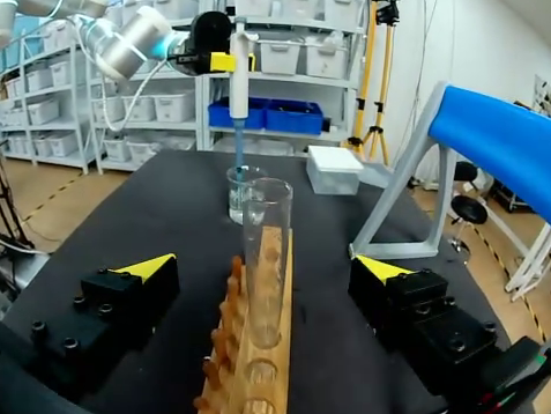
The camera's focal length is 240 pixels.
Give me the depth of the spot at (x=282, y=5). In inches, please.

50.3 in

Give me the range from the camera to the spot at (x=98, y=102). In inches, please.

63.0 in

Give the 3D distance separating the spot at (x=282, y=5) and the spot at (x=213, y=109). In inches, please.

36.9 in

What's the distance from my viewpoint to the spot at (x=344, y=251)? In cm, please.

37.1 cm

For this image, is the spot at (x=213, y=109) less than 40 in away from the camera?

nope

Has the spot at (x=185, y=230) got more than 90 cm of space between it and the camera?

nope

